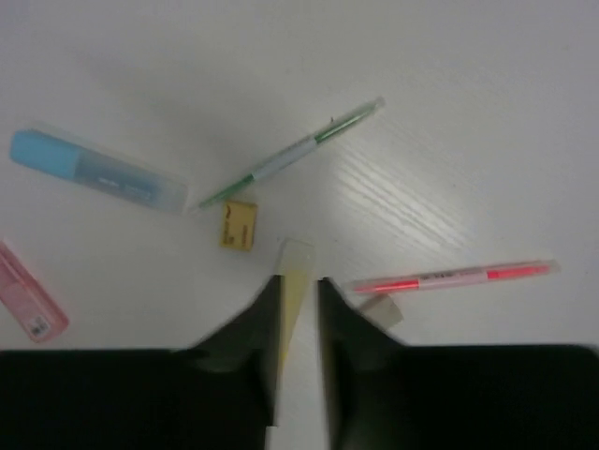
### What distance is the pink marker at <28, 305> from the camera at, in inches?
About 10.5 inches

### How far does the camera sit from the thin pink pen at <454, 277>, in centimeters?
About 26.2 centimeters

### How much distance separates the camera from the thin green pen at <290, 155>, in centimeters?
About 25.2 centimeters

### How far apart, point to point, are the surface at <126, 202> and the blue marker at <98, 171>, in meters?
About 0.028 meters

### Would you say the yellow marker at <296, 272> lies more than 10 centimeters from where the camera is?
Yes

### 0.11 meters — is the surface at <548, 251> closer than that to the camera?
No

